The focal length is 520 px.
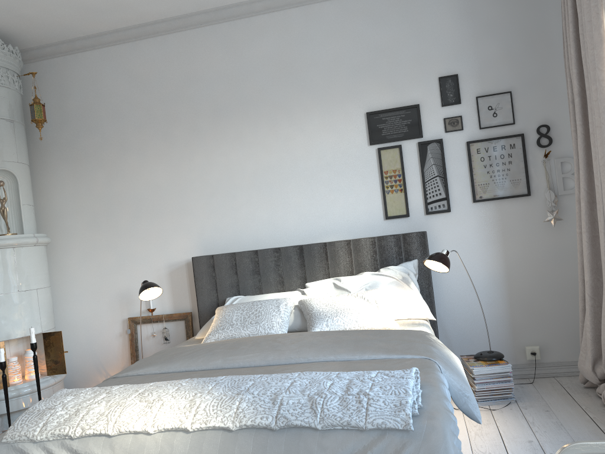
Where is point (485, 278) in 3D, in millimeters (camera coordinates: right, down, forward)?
(1240, 285, 3552)

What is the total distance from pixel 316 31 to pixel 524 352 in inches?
104

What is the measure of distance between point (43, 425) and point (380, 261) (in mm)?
2286

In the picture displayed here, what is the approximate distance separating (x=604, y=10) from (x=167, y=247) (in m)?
3.14

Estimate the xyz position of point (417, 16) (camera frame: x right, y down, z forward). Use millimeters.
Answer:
(790, -1509, 3599)

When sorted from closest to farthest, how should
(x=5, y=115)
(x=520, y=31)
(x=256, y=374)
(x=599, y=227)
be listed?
(x=256, y=374) < (x=599, y=227) < (x=520, y=31) < (x=5, y=115)

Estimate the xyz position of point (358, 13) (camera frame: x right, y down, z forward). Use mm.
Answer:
(397, -1565, 3682)

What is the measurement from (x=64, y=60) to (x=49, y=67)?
0.48ft

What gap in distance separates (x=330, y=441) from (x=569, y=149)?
2756 mm

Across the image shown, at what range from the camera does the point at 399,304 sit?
319 cm

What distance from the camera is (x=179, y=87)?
3976 mm

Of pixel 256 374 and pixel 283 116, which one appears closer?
pixel 256 374

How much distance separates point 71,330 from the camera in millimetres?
4225

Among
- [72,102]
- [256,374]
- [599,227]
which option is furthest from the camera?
[72,102]

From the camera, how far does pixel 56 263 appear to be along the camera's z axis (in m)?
4.24

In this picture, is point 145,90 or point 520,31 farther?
point 145,90

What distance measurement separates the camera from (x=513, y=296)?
11.5ft

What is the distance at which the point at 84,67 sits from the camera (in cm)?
414

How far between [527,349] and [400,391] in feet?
7.18

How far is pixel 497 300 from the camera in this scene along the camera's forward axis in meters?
3.54

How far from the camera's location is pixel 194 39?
394cm

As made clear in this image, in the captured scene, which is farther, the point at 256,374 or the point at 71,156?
the point at 71,156

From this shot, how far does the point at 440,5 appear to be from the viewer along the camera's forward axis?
3.57 metres
